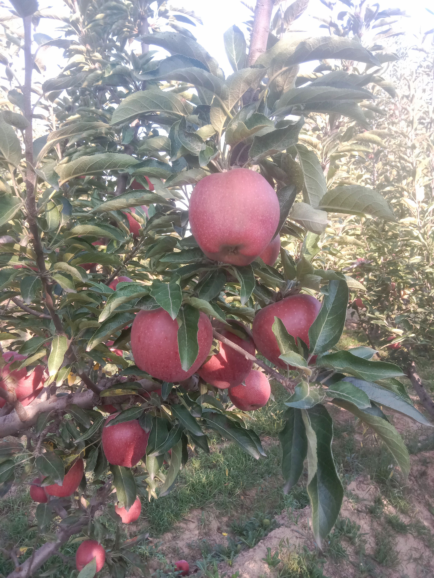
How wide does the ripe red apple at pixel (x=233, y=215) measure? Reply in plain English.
About 7.6 cm.

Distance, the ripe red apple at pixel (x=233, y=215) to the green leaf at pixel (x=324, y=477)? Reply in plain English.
Roughly 21.6 cm.

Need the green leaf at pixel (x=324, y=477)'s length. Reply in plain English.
I'd say 10.2 cm.

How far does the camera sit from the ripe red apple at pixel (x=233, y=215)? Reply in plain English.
I'd estimate 39.9 cm.

